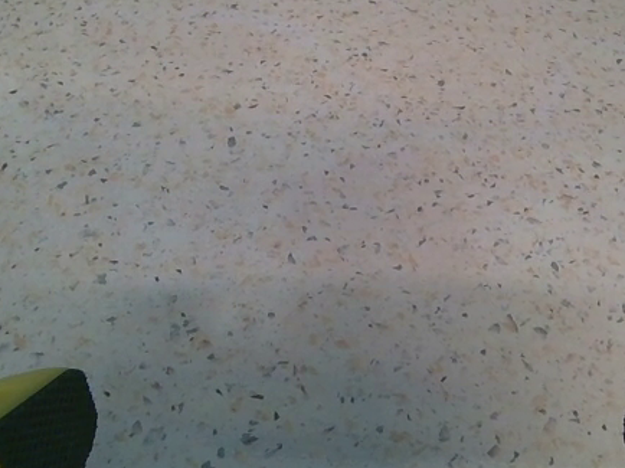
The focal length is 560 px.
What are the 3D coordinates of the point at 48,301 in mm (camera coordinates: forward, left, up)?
(179, 81, -20)

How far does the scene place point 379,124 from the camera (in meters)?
0.22

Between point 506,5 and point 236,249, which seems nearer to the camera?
point 236,249

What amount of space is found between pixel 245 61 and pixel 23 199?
0.10m

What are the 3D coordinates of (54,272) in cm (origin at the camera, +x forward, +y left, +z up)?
(18.4, 8.2, -1.2)

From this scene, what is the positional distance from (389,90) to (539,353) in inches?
4.89

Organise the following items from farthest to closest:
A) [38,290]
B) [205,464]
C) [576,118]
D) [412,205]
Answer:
1. [576,118]
2. [412,205]
3. [38,290]
4. [205,464]

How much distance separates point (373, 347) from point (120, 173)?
0.11m

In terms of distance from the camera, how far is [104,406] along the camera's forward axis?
161 mm

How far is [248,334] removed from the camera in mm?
173

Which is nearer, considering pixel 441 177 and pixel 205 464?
pixel 205 464

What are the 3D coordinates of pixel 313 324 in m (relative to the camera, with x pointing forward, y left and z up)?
(0.175, -0.001, -0.028)

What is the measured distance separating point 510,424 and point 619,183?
108mm

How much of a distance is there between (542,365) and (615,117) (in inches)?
4.83

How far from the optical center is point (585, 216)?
0.651 ft

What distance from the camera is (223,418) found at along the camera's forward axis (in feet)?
0.52

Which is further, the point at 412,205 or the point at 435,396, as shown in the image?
the point at 412,205

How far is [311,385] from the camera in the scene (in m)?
0.17

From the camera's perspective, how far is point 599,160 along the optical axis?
0.21m

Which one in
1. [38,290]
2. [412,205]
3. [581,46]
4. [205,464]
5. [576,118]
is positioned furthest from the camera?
[581,46]

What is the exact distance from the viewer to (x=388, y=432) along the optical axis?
157 mm

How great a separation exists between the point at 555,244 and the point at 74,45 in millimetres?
216

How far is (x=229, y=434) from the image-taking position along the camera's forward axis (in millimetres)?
157
